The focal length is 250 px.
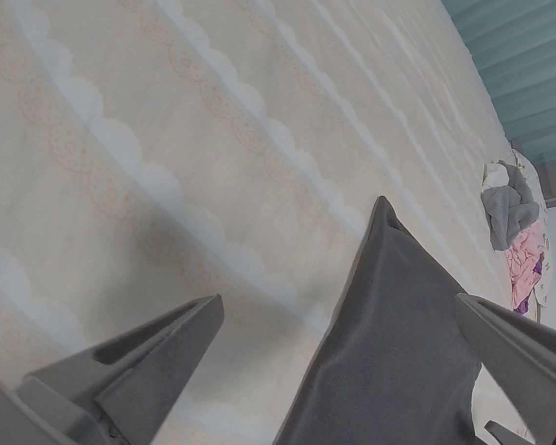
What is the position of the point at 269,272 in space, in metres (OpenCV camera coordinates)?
(-0.005, 0.028, 0.147)

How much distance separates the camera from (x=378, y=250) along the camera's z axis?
0.614 ft

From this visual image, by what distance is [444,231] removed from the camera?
0.916ft

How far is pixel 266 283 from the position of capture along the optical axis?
5.71 inches

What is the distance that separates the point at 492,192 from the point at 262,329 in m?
0.54

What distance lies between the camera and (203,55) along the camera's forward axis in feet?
0.44

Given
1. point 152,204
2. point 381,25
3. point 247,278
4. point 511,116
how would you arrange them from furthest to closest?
point 511,116, point 381,25, point 247,278, point 152,204

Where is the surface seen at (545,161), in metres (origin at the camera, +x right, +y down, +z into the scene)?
(1.798, -0.345, 1.062)

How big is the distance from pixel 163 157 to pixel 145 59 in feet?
0.19

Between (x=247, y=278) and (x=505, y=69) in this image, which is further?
(x=505, y=69)

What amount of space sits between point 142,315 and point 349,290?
12.7cm

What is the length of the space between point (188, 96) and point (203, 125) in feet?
0.06

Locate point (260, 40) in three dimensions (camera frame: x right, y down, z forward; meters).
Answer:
(-0.019, -0.131, 0.157)

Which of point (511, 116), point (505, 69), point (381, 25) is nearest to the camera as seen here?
point (381, 25)

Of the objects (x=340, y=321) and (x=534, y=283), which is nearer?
(x=340, y=321)

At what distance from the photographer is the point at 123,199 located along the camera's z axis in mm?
111

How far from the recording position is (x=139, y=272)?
112mm

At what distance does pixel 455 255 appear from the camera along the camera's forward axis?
29.0cm

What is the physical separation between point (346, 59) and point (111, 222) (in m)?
0.24

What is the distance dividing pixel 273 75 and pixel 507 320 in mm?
188

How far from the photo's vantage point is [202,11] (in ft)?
0.44

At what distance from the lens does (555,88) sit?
72.1cm

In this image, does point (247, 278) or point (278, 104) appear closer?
point (247, 278)
